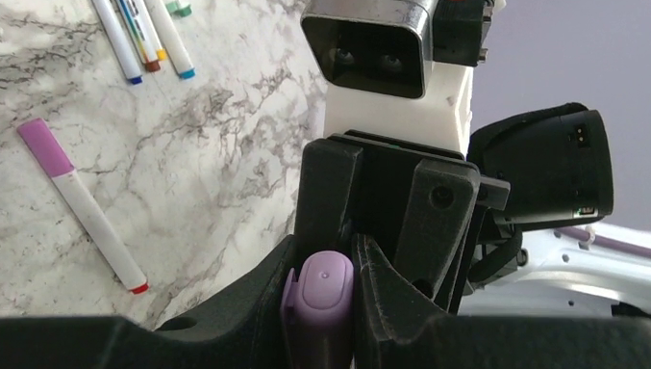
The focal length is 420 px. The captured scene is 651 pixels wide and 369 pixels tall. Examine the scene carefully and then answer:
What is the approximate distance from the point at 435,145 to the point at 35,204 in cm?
20.9

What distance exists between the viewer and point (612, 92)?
578mm

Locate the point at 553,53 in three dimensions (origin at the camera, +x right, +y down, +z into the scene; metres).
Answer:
(0.328, -0.188, 0.583)

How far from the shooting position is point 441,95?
0.493ft

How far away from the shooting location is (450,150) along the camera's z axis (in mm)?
158

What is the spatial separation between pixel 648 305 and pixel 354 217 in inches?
12.67

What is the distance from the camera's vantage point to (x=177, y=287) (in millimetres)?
322

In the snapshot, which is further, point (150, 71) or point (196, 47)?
point (196, 47)

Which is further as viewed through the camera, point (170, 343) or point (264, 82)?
point (264, 82)

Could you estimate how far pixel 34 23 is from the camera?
233mm

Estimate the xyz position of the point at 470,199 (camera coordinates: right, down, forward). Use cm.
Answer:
(4.8, 0.5, 13.5)

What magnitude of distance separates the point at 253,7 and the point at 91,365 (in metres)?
0.47

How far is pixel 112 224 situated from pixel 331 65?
0.636 ft

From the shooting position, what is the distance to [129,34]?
293mm

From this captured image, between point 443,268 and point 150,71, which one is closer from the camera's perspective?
point 443,268

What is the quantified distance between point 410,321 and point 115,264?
24.3 centimetres

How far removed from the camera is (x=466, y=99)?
6.13 inches

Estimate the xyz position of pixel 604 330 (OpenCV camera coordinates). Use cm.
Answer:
(2.3, 1.2, 3.2)

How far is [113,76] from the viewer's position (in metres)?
0.28

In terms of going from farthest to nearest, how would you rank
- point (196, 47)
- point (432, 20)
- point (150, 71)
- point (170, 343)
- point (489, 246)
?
point (196, 47), point (150, 71), point (489, 246), point (432, 20), point (170, 343)

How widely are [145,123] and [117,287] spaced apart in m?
0.11

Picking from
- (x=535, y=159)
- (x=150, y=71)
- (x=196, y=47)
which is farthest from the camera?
(x=196, y=47)

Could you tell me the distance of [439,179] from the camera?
138 mm
